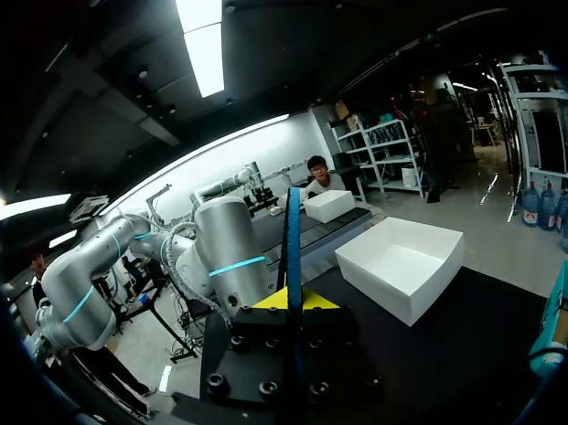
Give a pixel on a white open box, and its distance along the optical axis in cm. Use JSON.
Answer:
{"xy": [401, 265], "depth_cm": 61.6}

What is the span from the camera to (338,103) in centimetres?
405.2

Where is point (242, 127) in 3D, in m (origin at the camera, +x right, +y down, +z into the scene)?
(-1.017, -2.059, 4.277)

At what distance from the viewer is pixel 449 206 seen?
2.06 metres

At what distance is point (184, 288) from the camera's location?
262 millimetres

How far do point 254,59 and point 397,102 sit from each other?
2.51 m

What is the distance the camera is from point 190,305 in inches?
64.12

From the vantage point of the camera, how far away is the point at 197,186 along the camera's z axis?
427.0cm

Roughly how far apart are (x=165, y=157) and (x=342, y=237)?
4662mm

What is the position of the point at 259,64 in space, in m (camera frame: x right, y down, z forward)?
(-0.501, -2.715, 2.739)

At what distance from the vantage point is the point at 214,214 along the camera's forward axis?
11.07 inches

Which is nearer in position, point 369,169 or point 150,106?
point 150,106

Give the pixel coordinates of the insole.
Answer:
(292,240)

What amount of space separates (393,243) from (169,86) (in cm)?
357.1

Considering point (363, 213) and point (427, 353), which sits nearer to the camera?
point (427, 353)

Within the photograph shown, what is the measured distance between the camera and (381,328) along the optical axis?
421mm

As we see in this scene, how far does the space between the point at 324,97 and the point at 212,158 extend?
3196mm

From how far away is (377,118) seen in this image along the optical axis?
3.00 m

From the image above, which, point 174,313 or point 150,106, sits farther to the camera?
point 174,313
